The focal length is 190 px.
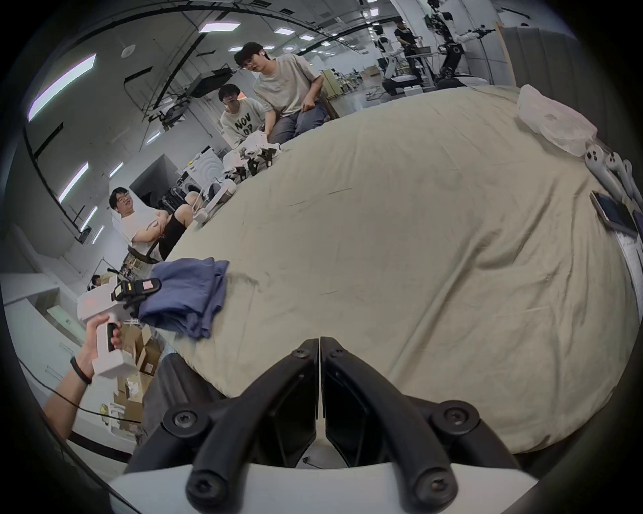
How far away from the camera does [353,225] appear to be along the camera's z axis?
273 mm

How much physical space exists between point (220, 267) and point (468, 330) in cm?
41.9

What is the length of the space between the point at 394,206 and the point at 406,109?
21.65 inches

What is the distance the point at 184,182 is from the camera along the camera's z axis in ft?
7.193

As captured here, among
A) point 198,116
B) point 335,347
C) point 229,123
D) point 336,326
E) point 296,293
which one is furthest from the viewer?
point 198,116

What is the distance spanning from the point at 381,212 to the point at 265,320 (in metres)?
0.223

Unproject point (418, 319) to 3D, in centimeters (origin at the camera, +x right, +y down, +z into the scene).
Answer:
(8.9, 5.7, 15.6)

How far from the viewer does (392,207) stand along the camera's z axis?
0.259m

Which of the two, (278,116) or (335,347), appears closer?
(335,347)

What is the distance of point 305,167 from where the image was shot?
0.523m

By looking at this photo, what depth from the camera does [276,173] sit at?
0.642m

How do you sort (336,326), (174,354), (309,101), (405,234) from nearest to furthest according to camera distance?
(336,326)
(405,234)
(174,354)
(309,101)

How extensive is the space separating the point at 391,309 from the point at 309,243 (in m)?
0.167

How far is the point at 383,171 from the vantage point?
0.324 meters

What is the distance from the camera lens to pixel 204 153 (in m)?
2.149

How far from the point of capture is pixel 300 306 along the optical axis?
0.759 ft

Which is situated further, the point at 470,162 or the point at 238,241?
the point at 238,241

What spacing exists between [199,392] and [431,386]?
1.110 ft

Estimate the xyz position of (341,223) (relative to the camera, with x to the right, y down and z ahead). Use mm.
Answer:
(31, -53, 289)

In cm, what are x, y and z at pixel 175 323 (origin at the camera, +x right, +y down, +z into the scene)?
(-29.6, 13.4, 29.8)

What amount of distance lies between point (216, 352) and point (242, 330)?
6.9cm

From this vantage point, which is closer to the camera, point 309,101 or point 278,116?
point 309,101

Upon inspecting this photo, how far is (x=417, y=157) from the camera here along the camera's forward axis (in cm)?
30.3
